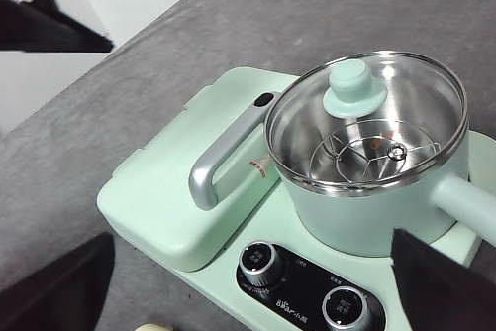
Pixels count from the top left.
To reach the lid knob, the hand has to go right.
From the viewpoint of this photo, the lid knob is 32.8 cm away.
